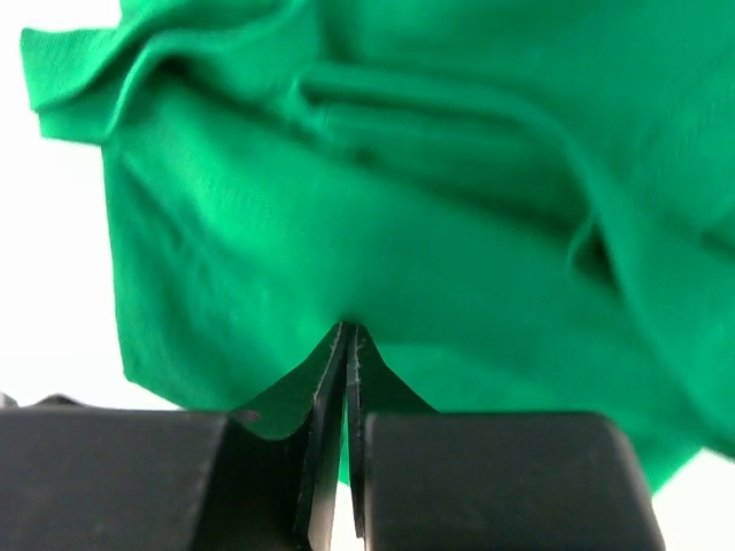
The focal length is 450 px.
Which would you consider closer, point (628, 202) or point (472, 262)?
point (628, 202)

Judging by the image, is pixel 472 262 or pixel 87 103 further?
pixel 87 103

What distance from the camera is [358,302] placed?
0.484ft

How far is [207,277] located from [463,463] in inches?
6.52

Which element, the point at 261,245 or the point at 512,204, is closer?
the point at 512,204

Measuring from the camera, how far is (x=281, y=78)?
0.138 meters

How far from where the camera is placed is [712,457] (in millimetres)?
140

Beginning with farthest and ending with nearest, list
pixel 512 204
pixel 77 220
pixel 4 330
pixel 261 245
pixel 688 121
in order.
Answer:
pixel 4 330 > pixel 77 220 > pixel 261 245 > pixel 512 204 > pixel 688 121

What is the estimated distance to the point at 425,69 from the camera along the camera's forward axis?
4.75 inches

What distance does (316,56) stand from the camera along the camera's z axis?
0.131 meters

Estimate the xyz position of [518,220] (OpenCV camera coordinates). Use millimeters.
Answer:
(42, -17, 126)

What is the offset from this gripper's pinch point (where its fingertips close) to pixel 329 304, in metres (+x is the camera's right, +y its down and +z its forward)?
(-0.007, -0.009, 0.004)

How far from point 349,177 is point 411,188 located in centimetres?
1.9

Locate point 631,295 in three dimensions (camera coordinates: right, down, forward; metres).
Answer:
(0.069, 0.003, 0.117)

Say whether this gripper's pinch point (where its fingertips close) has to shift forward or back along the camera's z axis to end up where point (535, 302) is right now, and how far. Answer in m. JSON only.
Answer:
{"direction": "back", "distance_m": 0.020}

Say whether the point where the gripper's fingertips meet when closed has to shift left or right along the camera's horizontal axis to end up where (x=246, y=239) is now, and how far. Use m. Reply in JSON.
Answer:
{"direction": "left", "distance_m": 0.036}

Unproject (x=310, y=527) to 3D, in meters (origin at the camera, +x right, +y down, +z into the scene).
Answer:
(-0.009, 0.038, 0.069)

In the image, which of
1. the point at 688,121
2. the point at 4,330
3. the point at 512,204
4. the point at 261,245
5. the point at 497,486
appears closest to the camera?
the point at 497,486

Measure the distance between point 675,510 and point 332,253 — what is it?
15.0cm

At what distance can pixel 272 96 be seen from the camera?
143 mm

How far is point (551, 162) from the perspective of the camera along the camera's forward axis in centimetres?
11.7

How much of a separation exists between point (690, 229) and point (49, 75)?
0.718 ft

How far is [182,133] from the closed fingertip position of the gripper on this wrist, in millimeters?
89

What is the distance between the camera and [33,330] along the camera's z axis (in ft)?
1.073

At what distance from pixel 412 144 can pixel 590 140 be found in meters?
0.046

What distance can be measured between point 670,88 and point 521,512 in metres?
0.109

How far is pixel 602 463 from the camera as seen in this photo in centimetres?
3.1
